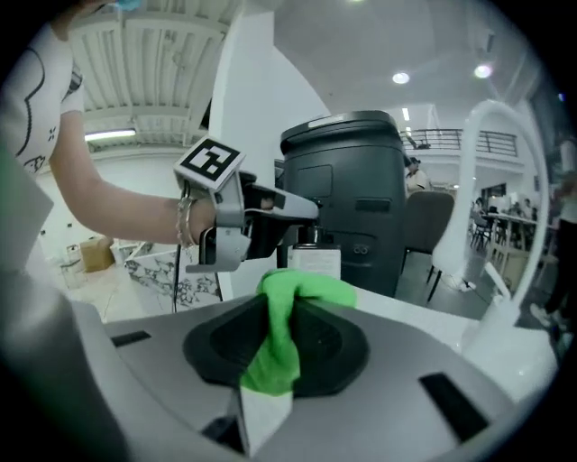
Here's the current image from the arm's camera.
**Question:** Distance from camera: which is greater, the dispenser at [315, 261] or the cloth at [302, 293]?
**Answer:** The dispenser

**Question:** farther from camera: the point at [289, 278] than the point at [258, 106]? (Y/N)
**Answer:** N

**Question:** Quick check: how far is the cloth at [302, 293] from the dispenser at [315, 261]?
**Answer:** 7.4 centimetres

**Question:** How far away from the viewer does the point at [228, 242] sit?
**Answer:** 14.2 centimetres

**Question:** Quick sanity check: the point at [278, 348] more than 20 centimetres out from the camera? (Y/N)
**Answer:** N

